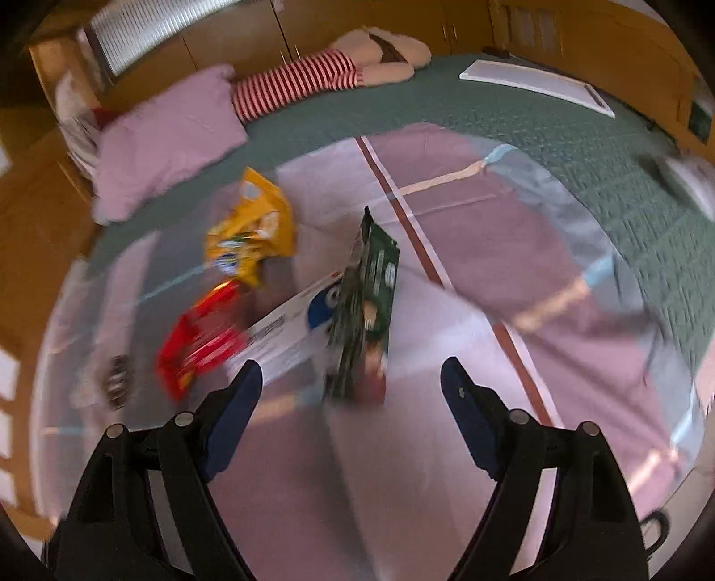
Question: Estimate the camera's range to the surface at (418,231). In inches, please. Number only.
Answer: 10.7

Question: Tell me: the surface at (392,259) or the surface at (313,228), which is nearer the camera?
Answer: surface at (392,259)

Question: Not the pixel distance, the real one: how far is the surface at (448,437) from the surface at (220,373), in inches? Number only.
Answer: 8.1

Question: Looking at this photo, what's the depth of the surface at (475,326), in inches? Number only.
Answer: 7.2

